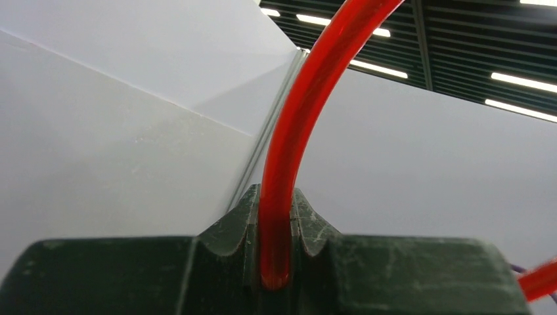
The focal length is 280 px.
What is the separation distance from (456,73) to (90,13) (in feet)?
11.53

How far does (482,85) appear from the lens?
3.08 meters

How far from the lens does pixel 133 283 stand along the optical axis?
0.03 m

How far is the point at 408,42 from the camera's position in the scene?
2947 mm

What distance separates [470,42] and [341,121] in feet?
7.62

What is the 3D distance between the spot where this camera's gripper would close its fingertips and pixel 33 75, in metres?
0.58

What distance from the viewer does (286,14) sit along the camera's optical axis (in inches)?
143.41

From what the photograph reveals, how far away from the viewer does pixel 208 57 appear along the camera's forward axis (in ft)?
2.52

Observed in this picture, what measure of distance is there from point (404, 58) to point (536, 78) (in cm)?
123.3

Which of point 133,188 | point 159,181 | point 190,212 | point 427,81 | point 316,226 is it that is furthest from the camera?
point 427,81

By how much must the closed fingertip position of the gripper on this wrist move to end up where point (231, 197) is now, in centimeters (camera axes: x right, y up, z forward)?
(-17.6, -13.0, 93.0)

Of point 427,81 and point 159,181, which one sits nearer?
point 159,181

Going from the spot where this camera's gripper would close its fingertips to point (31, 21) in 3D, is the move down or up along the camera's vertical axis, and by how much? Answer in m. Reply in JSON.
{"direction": "up", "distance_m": 0.249}

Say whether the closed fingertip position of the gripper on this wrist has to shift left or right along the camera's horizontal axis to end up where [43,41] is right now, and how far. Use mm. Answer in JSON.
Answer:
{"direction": "left", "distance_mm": 411}

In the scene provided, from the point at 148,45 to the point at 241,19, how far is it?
28.6 cm

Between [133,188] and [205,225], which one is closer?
[133,188]

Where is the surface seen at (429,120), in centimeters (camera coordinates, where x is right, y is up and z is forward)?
(43.3, 10.9, 81.0)

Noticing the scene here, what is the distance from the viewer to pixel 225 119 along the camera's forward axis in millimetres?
905

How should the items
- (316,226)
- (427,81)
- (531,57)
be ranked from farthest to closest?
(427,81)
(531,57)
(316,226)

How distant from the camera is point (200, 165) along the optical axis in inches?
35.13

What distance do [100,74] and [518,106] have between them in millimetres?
4032

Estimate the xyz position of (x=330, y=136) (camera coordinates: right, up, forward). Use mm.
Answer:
(172, 74, 948)

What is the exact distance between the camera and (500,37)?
2.26 metres

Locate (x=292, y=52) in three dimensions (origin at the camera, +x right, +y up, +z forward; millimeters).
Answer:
(51, 386, 1029)

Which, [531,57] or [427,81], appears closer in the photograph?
[531,57]

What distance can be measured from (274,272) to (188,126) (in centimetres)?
75.1

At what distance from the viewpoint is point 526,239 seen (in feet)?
2.16
